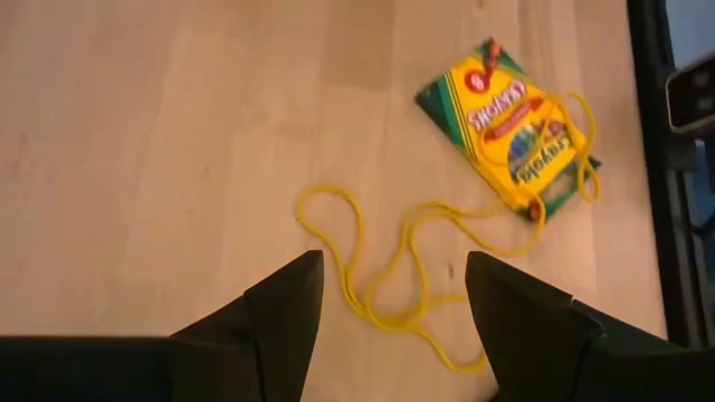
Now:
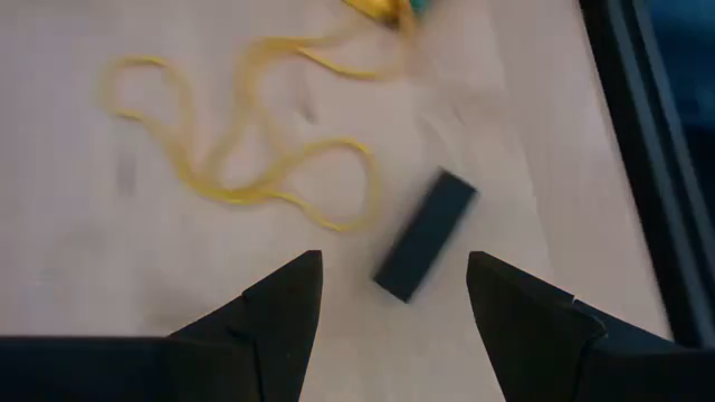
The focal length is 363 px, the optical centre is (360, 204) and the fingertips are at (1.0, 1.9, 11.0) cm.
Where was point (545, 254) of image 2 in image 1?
out of view
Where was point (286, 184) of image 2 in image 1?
[425, 324]
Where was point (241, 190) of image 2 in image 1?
[389, 319]
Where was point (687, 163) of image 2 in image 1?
out of view
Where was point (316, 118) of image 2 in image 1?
[457, 274]
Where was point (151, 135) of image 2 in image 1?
[325, 251]
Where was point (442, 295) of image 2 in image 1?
out of view
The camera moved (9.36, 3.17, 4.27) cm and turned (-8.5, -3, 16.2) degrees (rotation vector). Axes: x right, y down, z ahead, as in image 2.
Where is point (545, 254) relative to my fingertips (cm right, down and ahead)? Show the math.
In image 1: out of view, so can't triangulate
Depth by eye ~ 16.7 cm
Right of the camera = (x - centre x) * depth / focal length = (545 - 360) * 16.7 / 363 = 8.5 cm
Down from the camera = (y - centre y) * depth / focal length = (254 - 204) * 16.7 / 363 = 2.3 cm
Offset = (right, down, depth) - fingertips = (8.5, 2.3, 16.7) - (1.0, 1.9, 11.0) = (7.5, 0.4, 5.7) cm
Would the fingertips close on that exact spot? no
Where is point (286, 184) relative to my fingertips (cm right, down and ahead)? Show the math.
In image 1: (425, 324)
Lens distortion: small
With the camera's turn undone = (425, 324) rotated by (8.5, 3, -16.2) degrees = (465, 244)
Parallax in x = 465 - 286 = 179 px
Pixels from centre = 465 - 360 = 105 px
Depth = (focal length * move right - pixels from centre * move ahead) / parallax = (363 * 9.36 - 105 * 4.27) / 179 = (3397.68 - 448.35) / 179 = 2949.33 / 179 = 16.5 cm
Right of the camera = (x - centre x) * depth / focal length = (286 - 360) * 16.5 / 363 = -3.4 cm
Down from the camera = (y - centre y) * depth / focal length = (184 - 204) * 16.5 / 363 = -0.9 cm
Offset = (right, down, depth) - fingertips = (-3.4, -0.9, 16.5) - (1.0, 1.9, 11.0) = (-4.4, -2.8, 5.5) cm
Would the fingertips close on that exact spot? no
